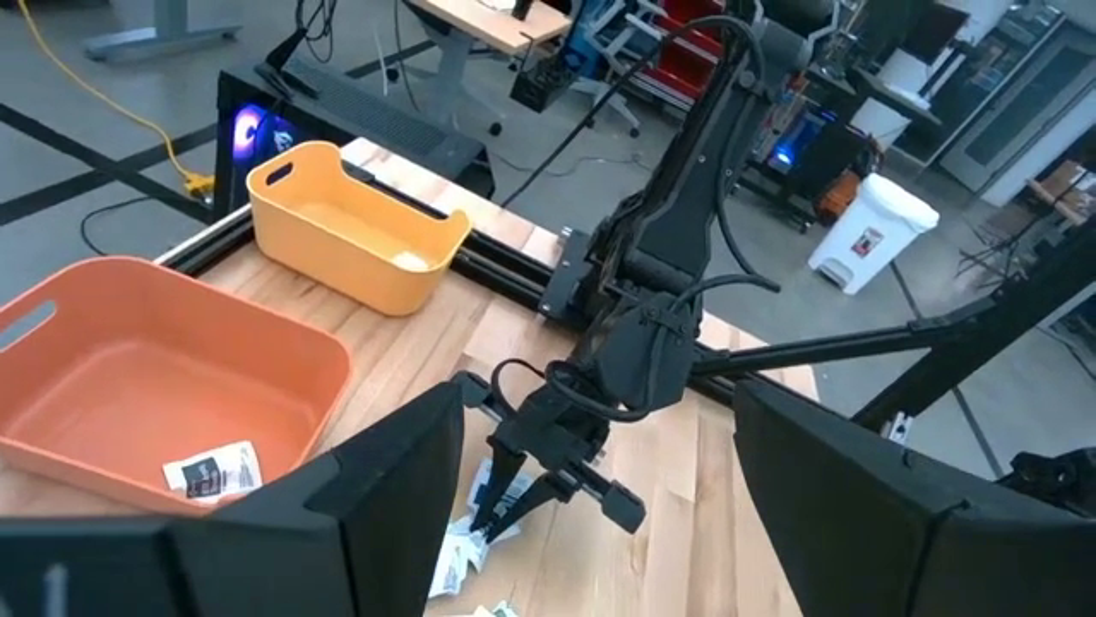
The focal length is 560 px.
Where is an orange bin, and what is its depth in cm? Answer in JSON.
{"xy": [158, 371], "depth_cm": 42.6}
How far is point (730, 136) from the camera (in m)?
0.408
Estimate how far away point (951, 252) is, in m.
4.525
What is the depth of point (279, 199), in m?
0.579
